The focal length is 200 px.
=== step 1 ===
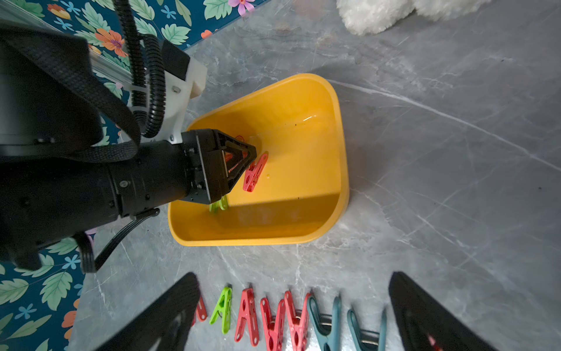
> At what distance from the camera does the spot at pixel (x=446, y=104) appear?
20.2 centimeters
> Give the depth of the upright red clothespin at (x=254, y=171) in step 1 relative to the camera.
25.2 centimeters
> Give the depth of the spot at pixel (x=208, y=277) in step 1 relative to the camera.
29.6 centimeters
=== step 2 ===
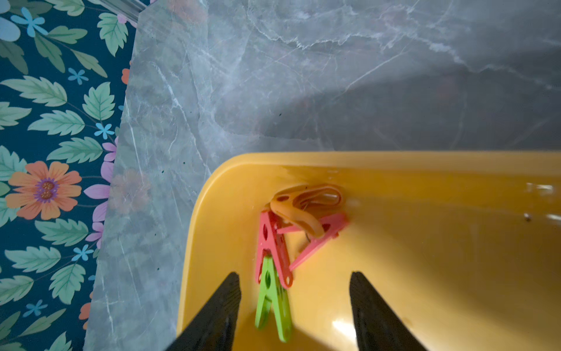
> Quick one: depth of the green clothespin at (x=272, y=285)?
14.9 centimeters
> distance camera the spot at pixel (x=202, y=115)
24.7 centimeters
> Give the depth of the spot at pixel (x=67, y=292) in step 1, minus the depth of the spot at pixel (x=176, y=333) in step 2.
43.6 centimeters
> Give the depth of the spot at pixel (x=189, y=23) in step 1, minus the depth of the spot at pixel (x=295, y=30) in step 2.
28.0 centimeters
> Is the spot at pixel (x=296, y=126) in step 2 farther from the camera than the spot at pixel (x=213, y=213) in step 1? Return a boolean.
false
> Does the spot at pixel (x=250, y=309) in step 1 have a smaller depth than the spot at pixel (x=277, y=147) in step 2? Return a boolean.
false
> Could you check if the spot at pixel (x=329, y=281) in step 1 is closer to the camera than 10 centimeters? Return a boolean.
false
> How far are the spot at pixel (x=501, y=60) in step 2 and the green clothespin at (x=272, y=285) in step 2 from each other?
19.2 centimeters
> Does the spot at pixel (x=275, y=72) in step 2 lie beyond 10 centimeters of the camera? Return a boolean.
true
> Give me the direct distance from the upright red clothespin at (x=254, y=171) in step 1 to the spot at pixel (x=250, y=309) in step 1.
15.9 centimeters
